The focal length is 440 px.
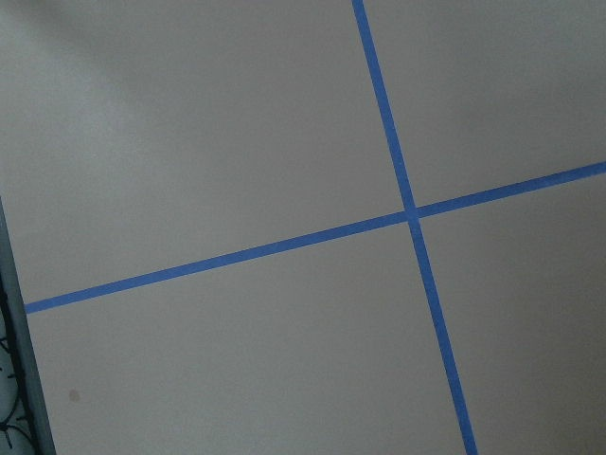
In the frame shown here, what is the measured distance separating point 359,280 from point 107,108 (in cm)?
30.1

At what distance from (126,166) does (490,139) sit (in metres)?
0.347

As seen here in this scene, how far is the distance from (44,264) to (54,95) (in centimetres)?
17.3

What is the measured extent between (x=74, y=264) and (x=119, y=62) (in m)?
0.208

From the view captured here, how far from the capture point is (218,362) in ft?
1.392

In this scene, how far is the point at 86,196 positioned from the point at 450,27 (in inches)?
15.16

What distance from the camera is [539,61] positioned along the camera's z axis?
39.1 centimetres

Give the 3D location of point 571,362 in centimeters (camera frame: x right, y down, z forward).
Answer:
(23.5, 11.6, 38.5)

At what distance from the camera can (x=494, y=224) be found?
0.394 metres

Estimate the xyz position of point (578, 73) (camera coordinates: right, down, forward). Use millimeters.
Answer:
(242, -138, 387)

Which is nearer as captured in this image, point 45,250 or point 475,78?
point 475,78

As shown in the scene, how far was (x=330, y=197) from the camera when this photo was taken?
1.352 feet

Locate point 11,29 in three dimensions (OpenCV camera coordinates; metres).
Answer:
(-0.304, -0.208, 0.455)

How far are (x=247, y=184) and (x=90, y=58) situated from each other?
0.683ft

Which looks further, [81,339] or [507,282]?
[81,339]

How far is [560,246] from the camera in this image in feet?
1.270

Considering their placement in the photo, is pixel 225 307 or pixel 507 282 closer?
pixel 507 282

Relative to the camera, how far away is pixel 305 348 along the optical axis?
1.359ft

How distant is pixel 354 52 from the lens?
0.411m

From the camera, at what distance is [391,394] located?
1.324ft

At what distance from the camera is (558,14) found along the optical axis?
389 mm
